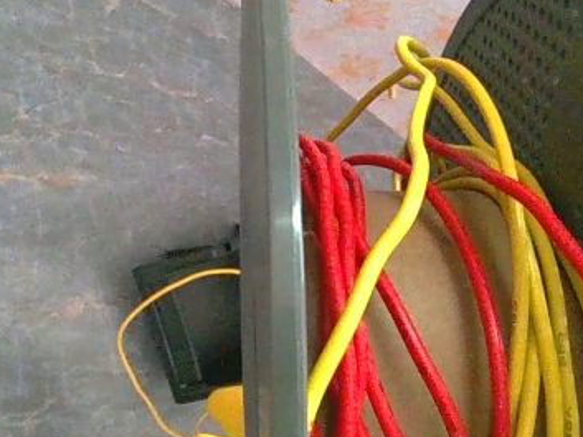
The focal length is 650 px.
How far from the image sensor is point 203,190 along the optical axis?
617mm

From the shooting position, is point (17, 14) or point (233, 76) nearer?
point (17, 14)

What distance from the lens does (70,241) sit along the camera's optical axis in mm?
508

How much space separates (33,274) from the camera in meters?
0.482

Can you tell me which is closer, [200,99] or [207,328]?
[207,328]

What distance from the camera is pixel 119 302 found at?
53.3 cm

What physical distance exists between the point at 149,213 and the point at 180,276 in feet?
0.253

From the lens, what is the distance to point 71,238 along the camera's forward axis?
0.509 metres

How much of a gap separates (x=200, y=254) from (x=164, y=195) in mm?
92

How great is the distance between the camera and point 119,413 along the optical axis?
520 millimetres

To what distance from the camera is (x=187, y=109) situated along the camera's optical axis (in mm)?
613

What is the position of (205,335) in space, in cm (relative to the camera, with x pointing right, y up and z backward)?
(-7.8, -10.7, -58.2)

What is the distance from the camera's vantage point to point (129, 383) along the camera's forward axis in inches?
20.87

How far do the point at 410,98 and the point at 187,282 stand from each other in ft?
1.355

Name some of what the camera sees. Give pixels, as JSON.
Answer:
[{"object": "grey spool", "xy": [273, 258]}]

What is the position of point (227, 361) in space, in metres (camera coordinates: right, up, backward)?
(-0.057, -0.127, -0.563)

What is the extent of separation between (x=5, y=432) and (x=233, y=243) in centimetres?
22.1

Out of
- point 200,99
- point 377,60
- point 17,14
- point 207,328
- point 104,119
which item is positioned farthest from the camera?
point 377,60
